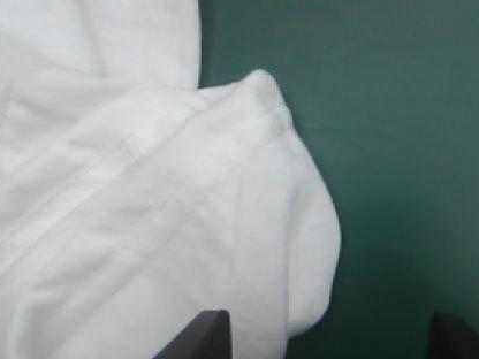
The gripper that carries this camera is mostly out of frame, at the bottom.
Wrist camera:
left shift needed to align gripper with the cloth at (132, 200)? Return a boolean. true
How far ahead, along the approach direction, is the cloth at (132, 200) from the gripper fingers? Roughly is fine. 4 centimetres
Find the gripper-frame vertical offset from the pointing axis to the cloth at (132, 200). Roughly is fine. up: 2 centimetres
